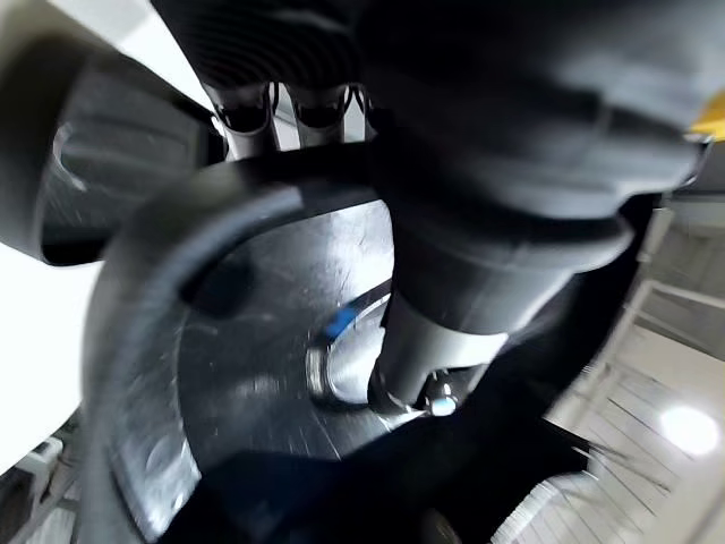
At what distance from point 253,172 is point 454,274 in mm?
54

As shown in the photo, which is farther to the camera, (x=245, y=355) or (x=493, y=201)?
(x=245, y=355)

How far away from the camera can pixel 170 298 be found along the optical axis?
7.8 centimetres

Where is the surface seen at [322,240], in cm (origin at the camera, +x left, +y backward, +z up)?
(2.4, -15.5, 1.9)

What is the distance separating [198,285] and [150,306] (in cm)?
1.1

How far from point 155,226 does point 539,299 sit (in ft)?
0.27

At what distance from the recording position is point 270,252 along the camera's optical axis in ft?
0.50

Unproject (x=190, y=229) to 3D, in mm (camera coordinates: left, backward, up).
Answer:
(40, -74, 12)

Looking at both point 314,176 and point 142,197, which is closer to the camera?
point 314,176

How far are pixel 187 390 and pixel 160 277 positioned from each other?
4.01 inches

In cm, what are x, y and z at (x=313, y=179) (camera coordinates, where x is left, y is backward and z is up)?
(1.4, -8.0, 2.4)

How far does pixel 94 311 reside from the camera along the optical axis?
0.259ft

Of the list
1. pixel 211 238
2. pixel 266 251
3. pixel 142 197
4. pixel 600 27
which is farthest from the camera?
pixel 142 197

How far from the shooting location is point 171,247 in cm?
7.3

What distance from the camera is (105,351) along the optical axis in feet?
0.25

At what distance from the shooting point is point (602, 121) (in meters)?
0.05

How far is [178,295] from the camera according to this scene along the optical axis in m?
0.08

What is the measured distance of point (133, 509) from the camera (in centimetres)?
11.5

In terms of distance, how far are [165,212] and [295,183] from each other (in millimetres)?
30

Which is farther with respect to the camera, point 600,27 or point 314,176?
point 314,176

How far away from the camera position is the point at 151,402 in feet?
0.35

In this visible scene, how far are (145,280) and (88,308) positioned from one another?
20 mm

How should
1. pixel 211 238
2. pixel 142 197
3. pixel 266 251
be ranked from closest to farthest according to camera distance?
pixel 211 238
pixel 266 251
pixel 142 197
